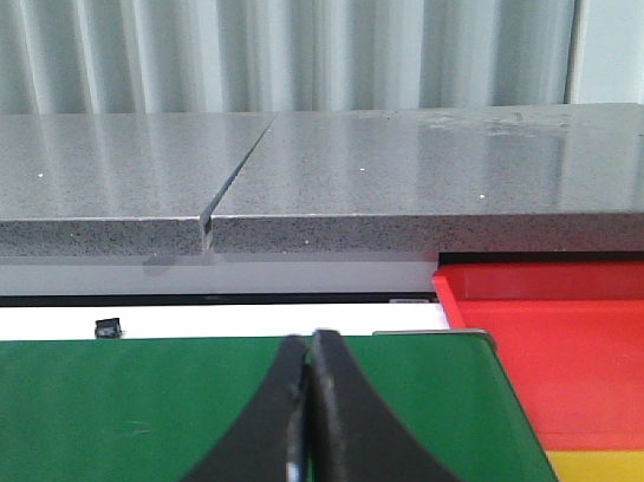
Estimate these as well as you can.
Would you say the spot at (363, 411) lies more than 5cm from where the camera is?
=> Yes.
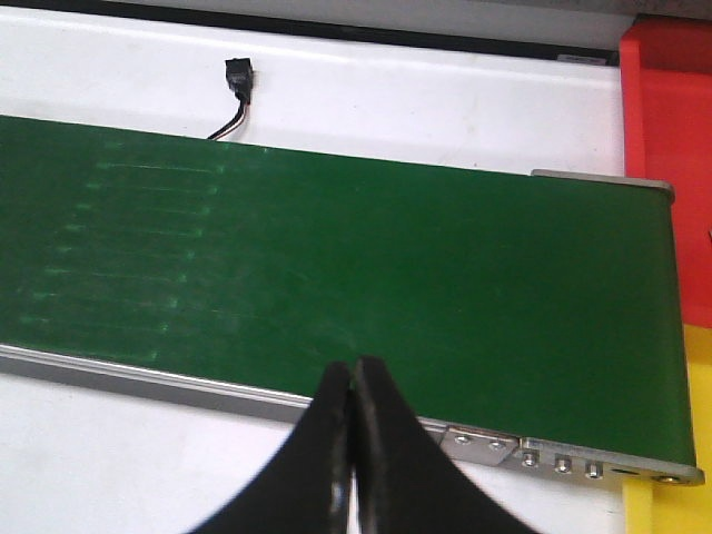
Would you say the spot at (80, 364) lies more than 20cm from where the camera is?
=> Yes.
